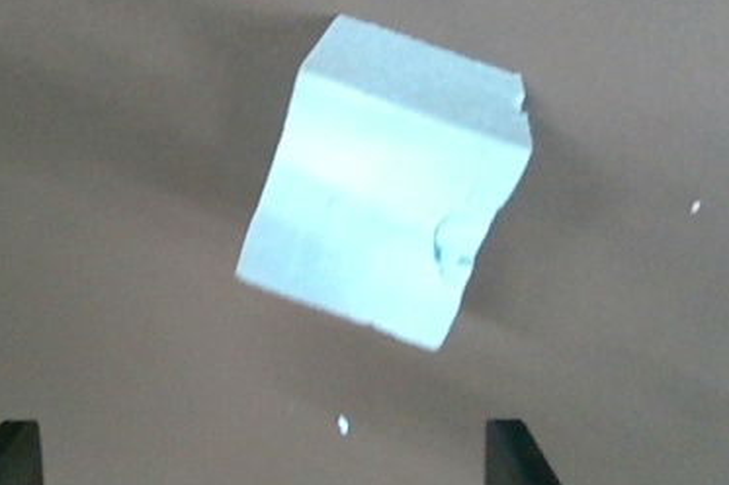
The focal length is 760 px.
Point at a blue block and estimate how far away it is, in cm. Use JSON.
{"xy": [403, 151], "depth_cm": 18.0}
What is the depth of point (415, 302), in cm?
19.7
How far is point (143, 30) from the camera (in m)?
0.241
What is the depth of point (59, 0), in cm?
24.2
